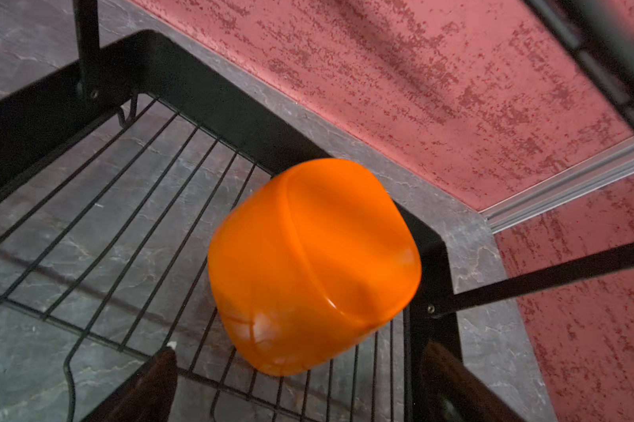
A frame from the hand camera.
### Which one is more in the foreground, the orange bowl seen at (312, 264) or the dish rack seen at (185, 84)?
The orange bowl.

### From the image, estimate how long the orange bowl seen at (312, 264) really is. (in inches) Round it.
Approx. 5 inches.

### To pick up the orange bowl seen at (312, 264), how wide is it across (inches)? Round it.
Approx. 3 inches.

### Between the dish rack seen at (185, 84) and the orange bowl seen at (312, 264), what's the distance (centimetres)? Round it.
Approx. 16 centimetres.

